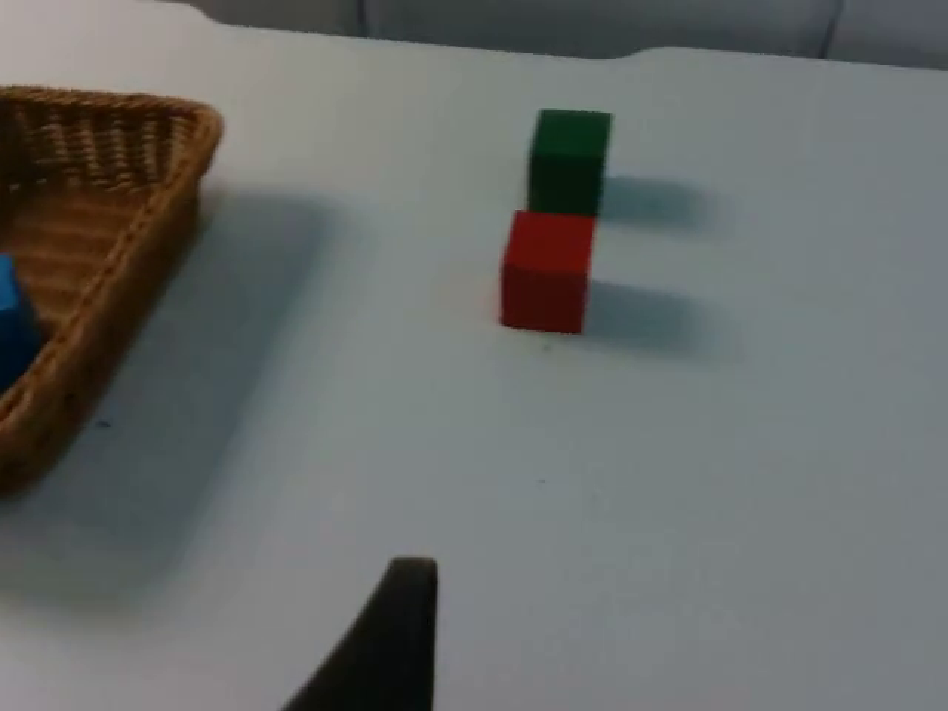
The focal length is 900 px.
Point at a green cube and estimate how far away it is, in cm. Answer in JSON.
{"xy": [571, 139], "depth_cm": 57.9}
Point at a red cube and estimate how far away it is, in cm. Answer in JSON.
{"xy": [544, 270], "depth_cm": 50.0}
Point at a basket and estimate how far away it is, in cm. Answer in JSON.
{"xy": [99, 169], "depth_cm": 62.5}
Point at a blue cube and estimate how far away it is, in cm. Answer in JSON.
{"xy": [24, 334], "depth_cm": 48.4}
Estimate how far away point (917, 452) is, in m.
0.468
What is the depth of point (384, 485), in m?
0.466
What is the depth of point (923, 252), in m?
0.572
